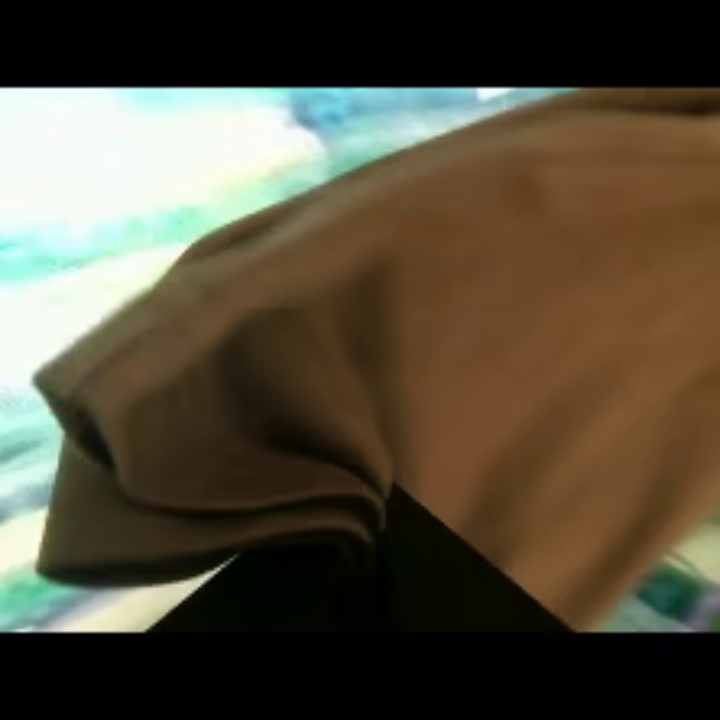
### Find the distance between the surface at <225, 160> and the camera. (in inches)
about 6.1 in

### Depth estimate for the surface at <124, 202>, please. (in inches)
about 5.7 in

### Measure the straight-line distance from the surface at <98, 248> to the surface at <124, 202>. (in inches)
about 0.4 in

